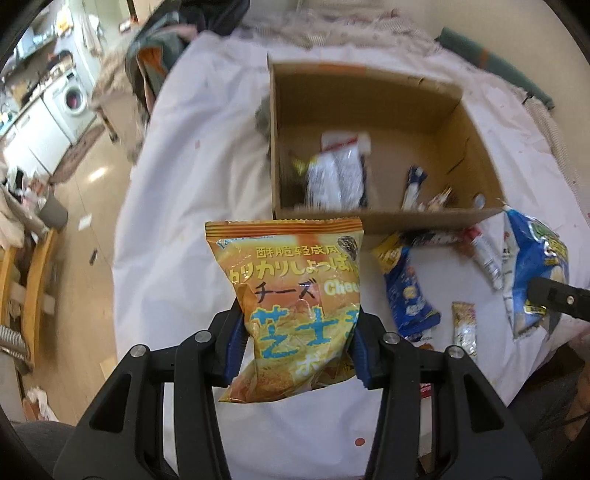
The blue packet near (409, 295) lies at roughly 18.9 cm from the camera.
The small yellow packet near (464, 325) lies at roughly 20.2 cm from the camera.
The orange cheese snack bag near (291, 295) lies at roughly 9.1 cm from the camera.
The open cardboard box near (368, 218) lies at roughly 19.4 cm from the camera.
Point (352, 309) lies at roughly 9.1 cm from the camera.
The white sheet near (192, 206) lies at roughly 28.6 cm from the camera.
